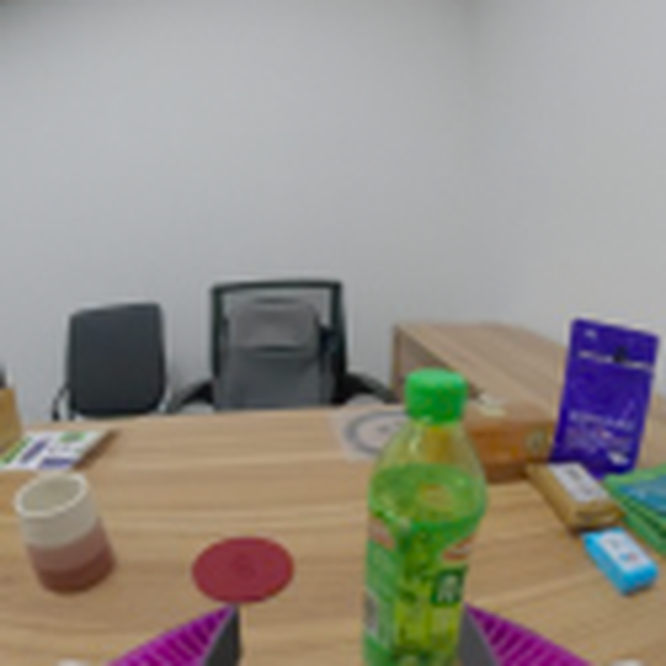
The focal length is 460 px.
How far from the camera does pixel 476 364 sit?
1.043 metres

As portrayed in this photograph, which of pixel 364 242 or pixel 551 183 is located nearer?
pixel 551 183

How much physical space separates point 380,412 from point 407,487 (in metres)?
0.521

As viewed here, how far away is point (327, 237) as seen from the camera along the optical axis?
1.722 meters

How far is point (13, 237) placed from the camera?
1.518 meters

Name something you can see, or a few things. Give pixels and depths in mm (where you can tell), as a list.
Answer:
- purple box [610, 386]: 494 mm
- clear cup [61, 524]

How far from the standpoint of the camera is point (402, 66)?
164.7 centimetres

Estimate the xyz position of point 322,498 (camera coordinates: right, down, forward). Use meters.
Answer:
(-0.012, 0.174, 0.474)

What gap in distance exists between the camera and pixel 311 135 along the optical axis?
5.409 feet

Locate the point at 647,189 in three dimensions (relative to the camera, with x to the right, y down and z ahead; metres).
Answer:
(0.756, -0.403, 0.912)

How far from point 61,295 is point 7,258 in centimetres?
31.8

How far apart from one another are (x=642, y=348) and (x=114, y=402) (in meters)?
1.511

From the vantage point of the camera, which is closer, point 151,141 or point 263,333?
point 263,333

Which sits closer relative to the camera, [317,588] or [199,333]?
[317,588]

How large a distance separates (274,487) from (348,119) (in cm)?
153.8

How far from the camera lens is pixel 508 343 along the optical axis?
4.248 feet

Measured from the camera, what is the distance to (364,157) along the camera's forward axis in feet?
5.547

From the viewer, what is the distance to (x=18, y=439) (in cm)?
61.0
